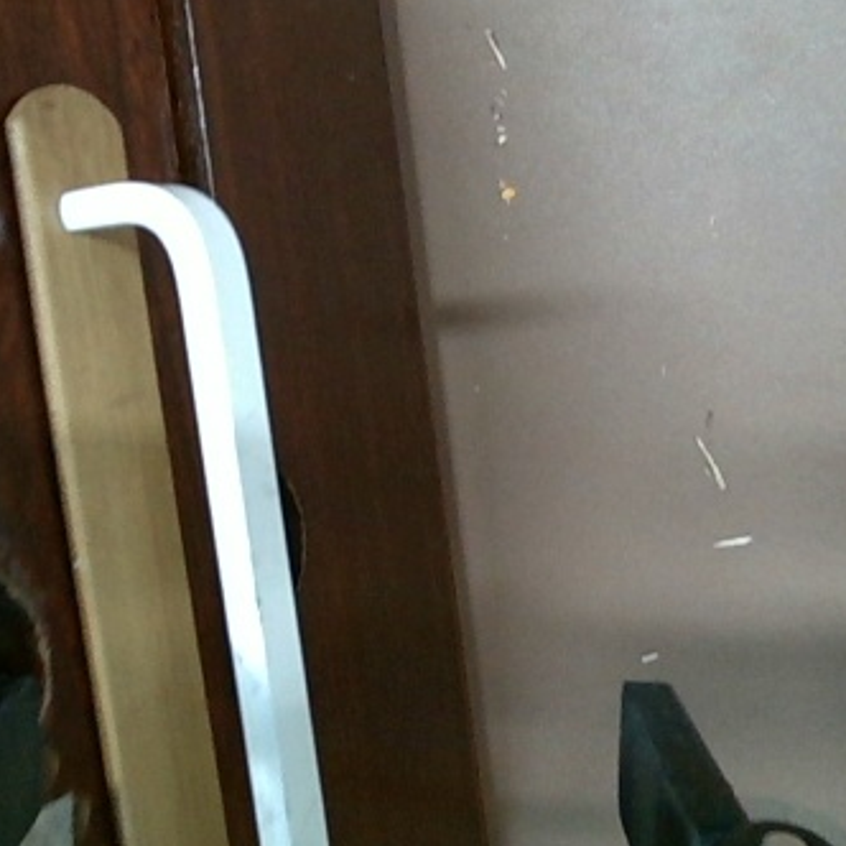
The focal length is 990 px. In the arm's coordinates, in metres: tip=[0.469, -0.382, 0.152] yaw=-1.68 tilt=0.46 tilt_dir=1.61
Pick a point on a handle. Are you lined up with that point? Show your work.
Handle: at (197, 238)
Going straight down, the gripper lands at: (595, 453)
Error right in the picture ≈ -0.030 m
Error up in the picture ≈ 0.077 m
Picture right, in the arm's axes = (cos(yaw), sin(yaw)) = (cos(-1.68), sin(-1.68)) = (-0.109, -0.994)
Picture up, in the arm's axes = (-sin(yaw), cos(yaw)) = (0.994, -0.109)
Move = error right × picture right + error up × picture up = -0.030 × (-0.109, -0.994) + 0.077 × (0.994, -0.109) = (0.080, 0.021) m
New position = tip + move = (0.469, -0.382) + (0.080, 0.021) = (0.549, -0.361) m
Distance to move = √(0.080² + 0.021²) = 0.083 m
Lined up (within 0.02 m)? 0.083 ≥ 0.02, so no
